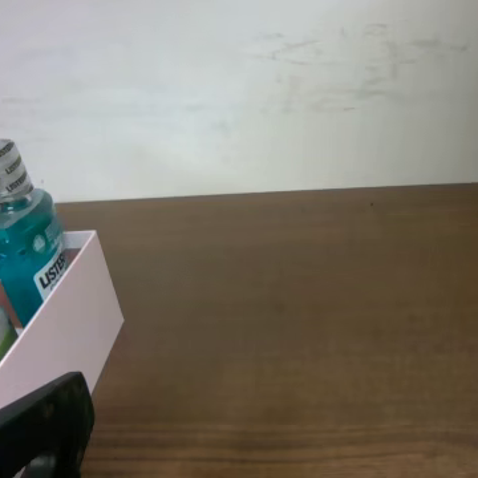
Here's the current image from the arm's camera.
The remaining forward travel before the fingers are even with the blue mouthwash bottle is 17 centimetres.
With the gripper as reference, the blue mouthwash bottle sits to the left.
